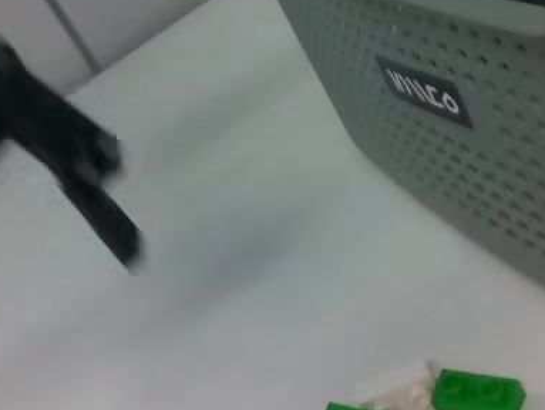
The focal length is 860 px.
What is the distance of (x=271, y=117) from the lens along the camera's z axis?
0.574 meters

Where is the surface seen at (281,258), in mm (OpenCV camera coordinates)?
(5, 29, 465)

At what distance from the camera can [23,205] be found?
25.18 inches

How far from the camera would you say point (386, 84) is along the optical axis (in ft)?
1.192

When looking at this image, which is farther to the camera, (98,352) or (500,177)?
(98,352)

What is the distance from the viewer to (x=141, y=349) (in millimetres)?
460

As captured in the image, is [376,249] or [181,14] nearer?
[376,249]

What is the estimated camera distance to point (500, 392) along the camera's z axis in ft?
1.097

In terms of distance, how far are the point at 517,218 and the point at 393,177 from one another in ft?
0.399

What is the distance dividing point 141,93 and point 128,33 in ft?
0.386

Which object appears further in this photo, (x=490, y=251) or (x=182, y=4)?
(x=182, y=4)

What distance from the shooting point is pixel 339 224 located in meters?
0.463

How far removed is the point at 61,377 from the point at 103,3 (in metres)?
0.400

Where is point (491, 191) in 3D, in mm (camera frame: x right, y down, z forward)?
(85, -5, 343)

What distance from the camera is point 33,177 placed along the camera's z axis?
0.666 m

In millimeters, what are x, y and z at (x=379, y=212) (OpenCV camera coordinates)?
(56, 4, 456)

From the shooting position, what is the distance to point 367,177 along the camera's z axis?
482 mm

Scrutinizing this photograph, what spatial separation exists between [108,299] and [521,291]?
9.42 inches

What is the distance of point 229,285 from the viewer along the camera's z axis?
46.7 centimetres

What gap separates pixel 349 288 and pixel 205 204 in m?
0.140

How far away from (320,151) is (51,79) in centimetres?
35.1

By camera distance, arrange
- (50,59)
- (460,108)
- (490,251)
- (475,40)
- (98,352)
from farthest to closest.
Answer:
1. (50,59)
2. (98,352)
3. (490,251)
4. (460,108)
5. (475,40)

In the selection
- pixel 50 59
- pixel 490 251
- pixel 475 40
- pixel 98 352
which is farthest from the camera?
pixel 50 59
